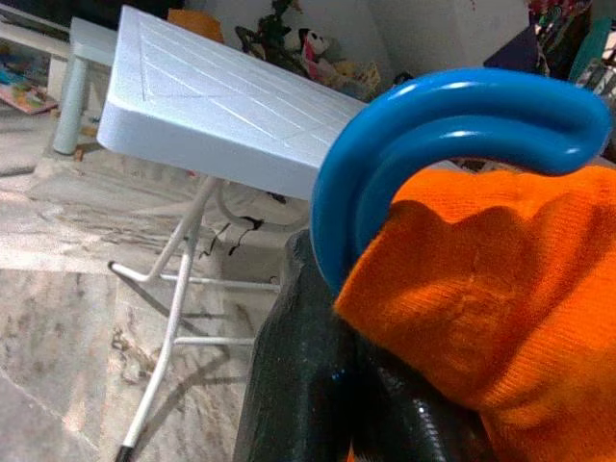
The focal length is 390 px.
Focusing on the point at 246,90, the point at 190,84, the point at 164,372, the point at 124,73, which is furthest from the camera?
the point at 164,372

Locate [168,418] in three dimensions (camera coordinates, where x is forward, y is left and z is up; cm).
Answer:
(84.2, 30.7, -40.8)

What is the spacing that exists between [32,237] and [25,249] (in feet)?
0.174

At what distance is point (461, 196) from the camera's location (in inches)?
2.58

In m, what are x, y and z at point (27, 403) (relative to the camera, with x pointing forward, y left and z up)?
(0.756, 0.552, -0.338)

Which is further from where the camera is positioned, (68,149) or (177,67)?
(68,149)

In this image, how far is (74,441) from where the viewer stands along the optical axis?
0.741 metres

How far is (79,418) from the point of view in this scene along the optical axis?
773 millimetres

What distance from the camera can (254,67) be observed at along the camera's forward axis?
2.796ft

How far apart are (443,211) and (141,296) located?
1110mm

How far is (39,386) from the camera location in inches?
31.03

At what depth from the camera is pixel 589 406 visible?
0.179 feet

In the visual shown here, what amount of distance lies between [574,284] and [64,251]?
123.4cm

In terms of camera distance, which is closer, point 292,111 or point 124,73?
point 124,73

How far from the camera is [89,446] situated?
29.35 inches

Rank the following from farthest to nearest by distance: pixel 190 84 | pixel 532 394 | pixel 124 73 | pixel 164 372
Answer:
1. pixel 164 372
2. pixel 190 84
3. pixel 124 73
4. pixel 532 394

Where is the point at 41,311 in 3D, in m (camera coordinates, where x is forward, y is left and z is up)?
(0.908, 0.630, -0.189)

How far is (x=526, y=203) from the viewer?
0.204ft

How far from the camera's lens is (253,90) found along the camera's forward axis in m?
0.642

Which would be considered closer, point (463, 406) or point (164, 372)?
point (463, 406)

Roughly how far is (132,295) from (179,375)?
268 millimetres

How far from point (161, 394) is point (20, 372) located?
281 mm
